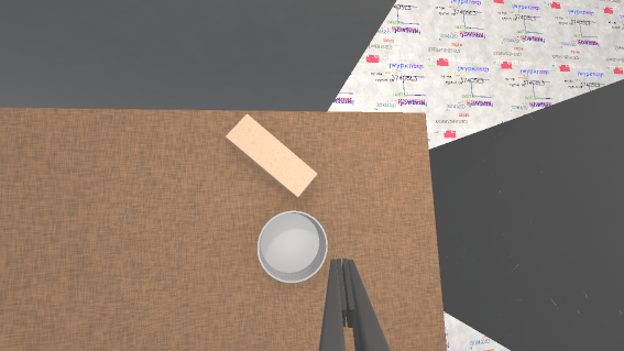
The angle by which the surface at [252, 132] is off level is 0°.
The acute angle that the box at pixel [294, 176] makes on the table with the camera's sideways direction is 40°.
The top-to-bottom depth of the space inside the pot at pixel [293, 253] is 0.044 m.
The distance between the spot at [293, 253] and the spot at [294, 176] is 0.123 m.
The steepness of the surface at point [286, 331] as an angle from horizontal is 0°.
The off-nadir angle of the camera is 12°.
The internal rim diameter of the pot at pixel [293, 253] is 0.096 m.
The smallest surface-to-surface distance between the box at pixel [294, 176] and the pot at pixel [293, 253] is 0.020 m.
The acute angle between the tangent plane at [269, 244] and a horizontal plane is 0°.
